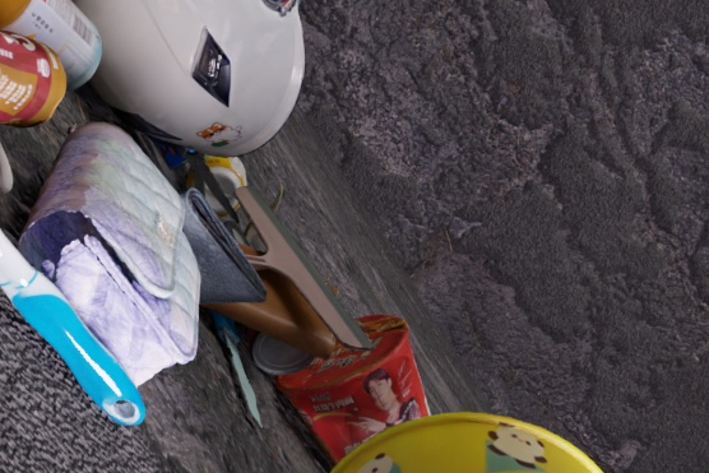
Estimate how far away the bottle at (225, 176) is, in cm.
124.0
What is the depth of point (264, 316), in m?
1.03
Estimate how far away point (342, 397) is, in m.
1.06
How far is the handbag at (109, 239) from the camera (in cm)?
76.7
